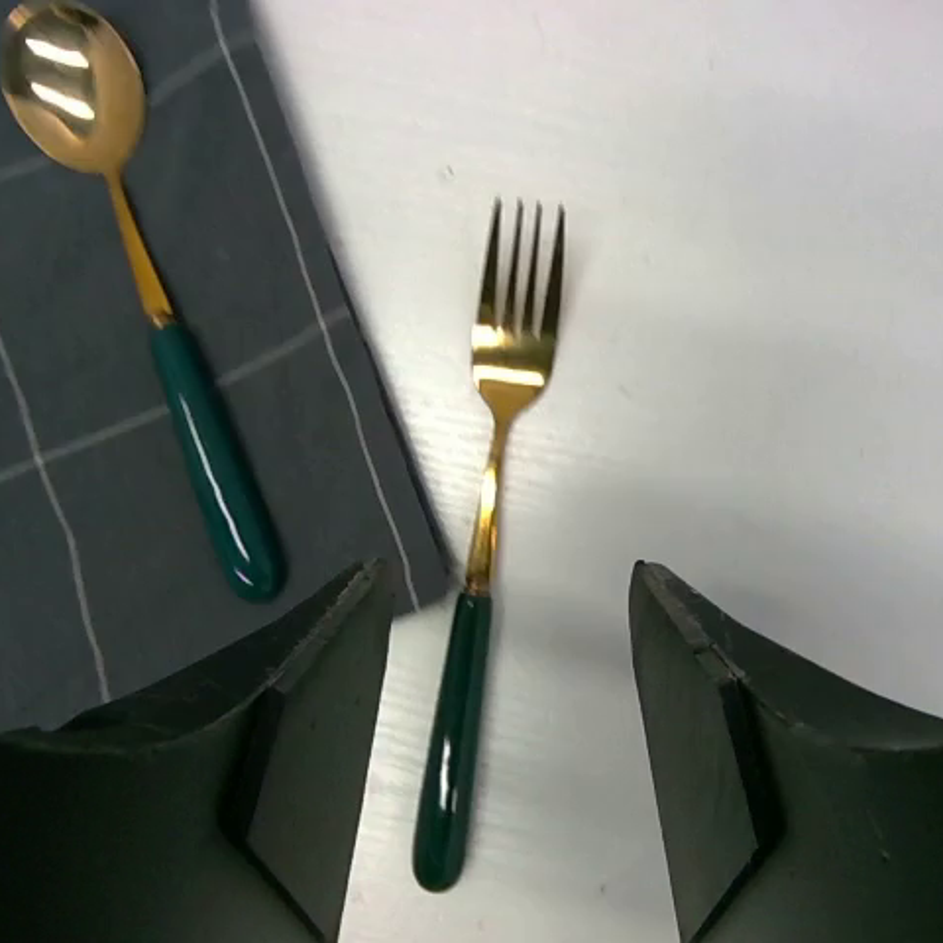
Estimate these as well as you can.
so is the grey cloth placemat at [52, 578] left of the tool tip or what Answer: yes
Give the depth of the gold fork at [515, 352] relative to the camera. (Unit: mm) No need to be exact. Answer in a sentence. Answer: The camera is 221 mm from the gold fork at [515, 352].
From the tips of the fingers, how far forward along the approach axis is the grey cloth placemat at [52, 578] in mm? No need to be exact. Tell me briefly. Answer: 41 mm in the pointing direction.
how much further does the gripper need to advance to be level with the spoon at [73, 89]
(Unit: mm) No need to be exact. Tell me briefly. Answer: Roughly 148 mm.
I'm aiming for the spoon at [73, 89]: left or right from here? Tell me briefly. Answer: Left, that's it.
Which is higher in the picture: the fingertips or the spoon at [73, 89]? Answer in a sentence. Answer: The spoon at [73, 89] is higher in the picture.
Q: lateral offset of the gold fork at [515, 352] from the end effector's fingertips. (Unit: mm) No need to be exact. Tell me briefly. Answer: Probably 2 mm right.
